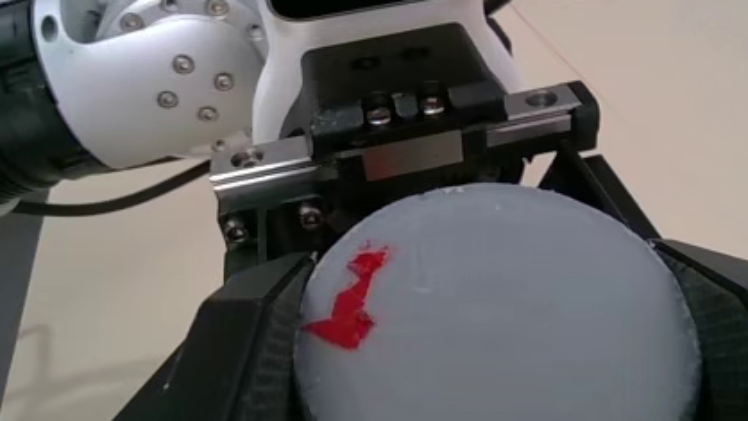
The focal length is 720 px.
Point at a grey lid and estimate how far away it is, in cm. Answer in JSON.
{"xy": [507, 414], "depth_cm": 7.4}
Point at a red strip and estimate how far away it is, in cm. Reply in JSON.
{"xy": [349, 325], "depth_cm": 8.2}
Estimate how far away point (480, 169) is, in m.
0.139
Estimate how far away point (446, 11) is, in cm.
14.3
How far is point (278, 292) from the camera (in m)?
0.080
